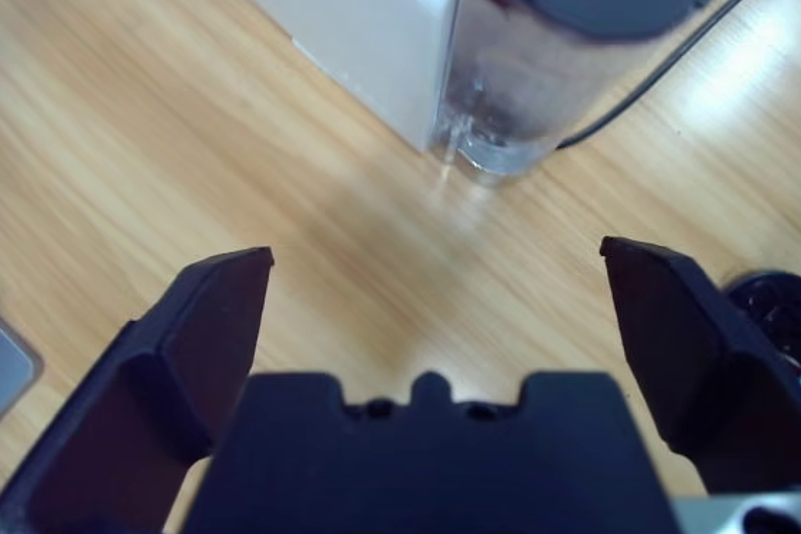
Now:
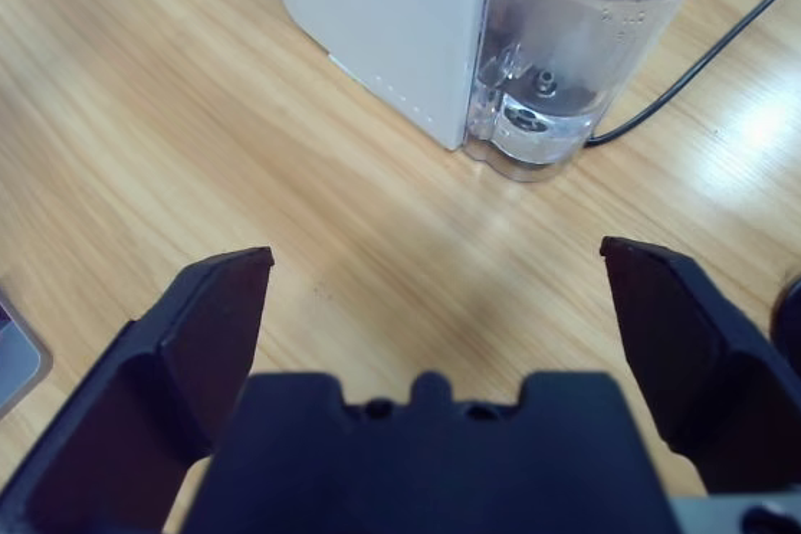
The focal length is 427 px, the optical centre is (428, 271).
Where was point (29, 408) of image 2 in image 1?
[29, 409]
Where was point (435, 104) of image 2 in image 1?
[402, 112]
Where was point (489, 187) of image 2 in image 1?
[456, 189]
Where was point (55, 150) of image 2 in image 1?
[13, 147]
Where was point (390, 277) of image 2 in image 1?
[361, 281]
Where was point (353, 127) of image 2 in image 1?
[320, 123]
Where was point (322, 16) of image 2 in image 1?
[283, 6]
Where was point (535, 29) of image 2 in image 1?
[497, 80]
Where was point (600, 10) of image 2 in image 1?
[558, 79]
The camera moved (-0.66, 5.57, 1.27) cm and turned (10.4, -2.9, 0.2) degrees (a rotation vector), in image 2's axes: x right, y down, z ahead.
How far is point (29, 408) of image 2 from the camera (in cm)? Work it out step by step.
Same point in image 1: (29, 409)
Lens distortion: too large to triangulate
Estimated depth ≈ 24.4 cm
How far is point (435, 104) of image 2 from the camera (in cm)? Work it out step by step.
Same point in image 1: (402, 112)
Lens distortion: small
Without the rotation = (402, 112) rotated by (-10.4, 2.9, -0.2) degrees = (424, 196)
Shift in y = 196 − 104 = 92 px
Pixels from centre = 196 − 271 = -75 px
Depth = (focal length × move down − pixels from centre × move ahead) / shift = (427 × 5.57 − (-75) × 1.27) / 92 = (2378.39 − (-95.25)) / 92 = 2473.64 / 92 = 26.9 cm
